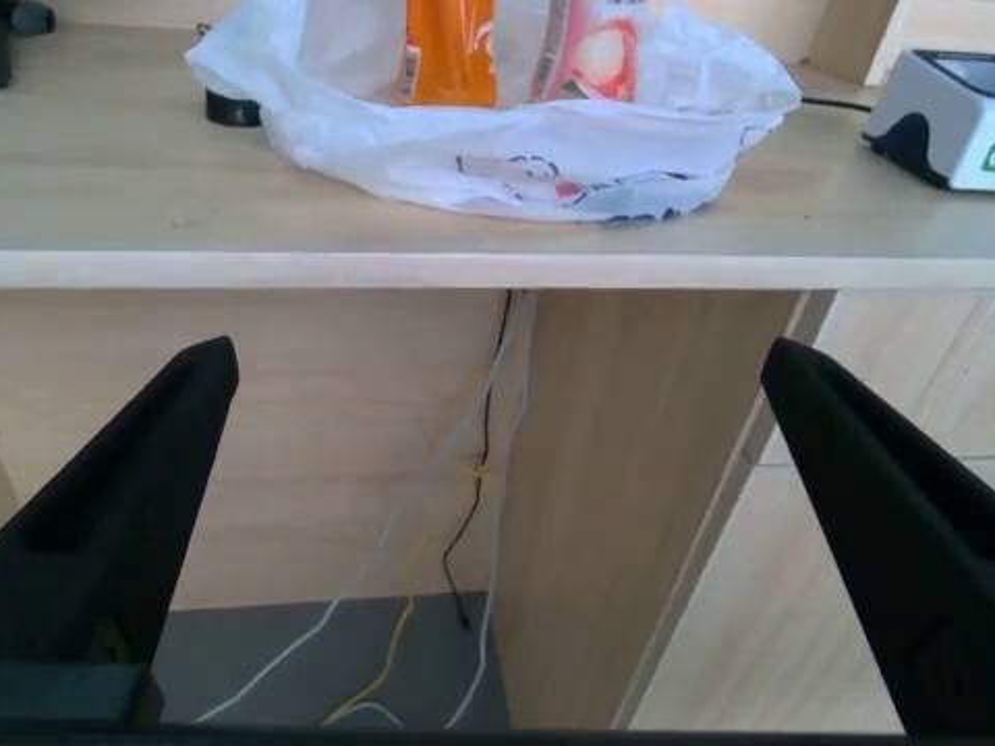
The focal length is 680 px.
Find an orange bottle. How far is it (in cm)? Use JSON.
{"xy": [448, 75], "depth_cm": 42.5}
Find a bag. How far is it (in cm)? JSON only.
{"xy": [587, 158], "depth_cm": 34.1}
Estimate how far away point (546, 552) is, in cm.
86.1
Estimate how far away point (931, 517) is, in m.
0.086
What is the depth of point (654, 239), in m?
0.350
